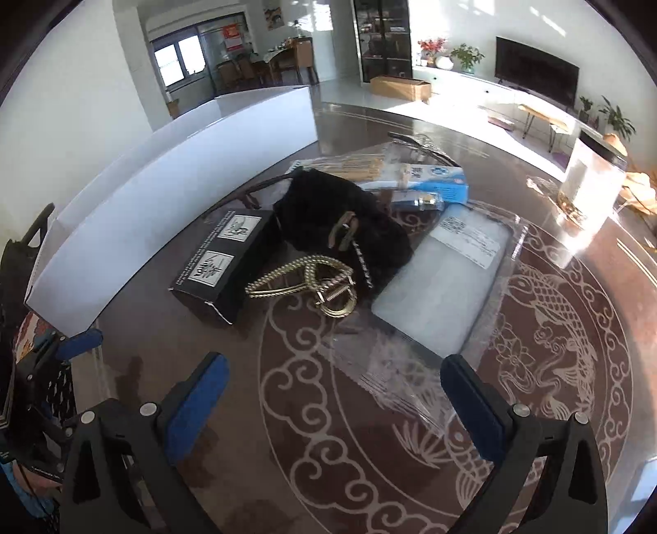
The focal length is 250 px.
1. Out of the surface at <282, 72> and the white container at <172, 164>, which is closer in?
the white container at <172, 164>
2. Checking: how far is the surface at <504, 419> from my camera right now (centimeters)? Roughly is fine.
roughly 6 cm
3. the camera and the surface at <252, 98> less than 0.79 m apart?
yes
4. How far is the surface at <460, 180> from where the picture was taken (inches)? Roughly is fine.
roughly 8 in
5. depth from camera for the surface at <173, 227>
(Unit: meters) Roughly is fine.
roughly 0.25 m
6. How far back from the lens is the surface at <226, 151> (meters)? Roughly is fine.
roughly 0.25 m
